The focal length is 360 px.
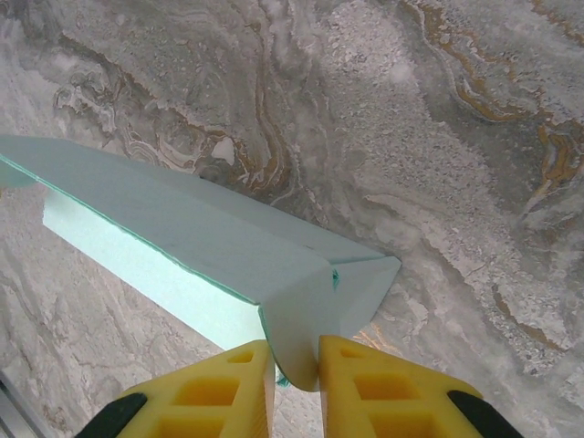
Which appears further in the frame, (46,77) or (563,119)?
(46,77)

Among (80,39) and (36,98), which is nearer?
(80,39)

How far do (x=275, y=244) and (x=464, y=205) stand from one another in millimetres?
123

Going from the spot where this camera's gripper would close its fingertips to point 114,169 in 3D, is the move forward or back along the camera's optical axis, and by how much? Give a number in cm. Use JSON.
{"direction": "forward", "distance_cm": 5.7}

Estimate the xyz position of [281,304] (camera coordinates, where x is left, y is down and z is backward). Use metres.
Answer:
(0.003, 0.020, -0.085)

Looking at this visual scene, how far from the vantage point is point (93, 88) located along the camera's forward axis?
0.328m

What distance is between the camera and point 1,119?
395mm

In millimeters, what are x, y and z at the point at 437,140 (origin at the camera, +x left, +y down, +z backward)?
(-79, -43, -194)

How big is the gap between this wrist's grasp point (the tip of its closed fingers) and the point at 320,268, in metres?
0.024

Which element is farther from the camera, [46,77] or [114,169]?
[46,77]

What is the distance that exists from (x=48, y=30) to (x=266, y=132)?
30.1 cm

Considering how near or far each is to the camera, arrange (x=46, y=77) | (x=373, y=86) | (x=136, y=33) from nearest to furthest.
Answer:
1. (x=373, y=86)
2. (x=136, y=33)
3. (x=46, y=77)

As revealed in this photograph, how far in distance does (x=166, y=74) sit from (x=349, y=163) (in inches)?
6.95

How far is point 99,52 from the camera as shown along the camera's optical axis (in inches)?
12.95

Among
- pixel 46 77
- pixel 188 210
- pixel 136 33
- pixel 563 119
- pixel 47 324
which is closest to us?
pixel 188 210

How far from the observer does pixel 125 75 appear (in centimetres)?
31.0

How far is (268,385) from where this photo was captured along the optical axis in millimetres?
78

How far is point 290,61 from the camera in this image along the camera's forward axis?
9.39 inches

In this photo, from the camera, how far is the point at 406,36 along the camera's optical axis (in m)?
0.206

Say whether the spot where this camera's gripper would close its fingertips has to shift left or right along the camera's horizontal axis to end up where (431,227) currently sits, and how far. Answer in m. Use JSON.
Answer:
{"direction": "right", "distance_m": 0.074}

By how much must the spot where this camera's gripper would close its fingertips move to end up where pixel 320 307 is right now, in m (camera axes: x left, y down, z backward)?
(-0.007, -0.011, -0.007)

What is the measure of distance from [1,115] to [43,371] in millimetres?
283

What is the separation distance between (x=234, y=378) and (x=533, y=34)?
0.212 metres

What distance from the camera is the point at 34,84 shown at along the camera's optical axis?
372 millimetres

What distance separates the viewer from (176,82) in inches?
11.13

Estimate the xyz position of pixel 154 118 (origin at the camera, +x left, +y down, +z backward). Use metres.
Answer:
(0.113, -0.083, -0.290)

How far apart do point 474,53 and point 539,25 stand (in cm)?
3.0
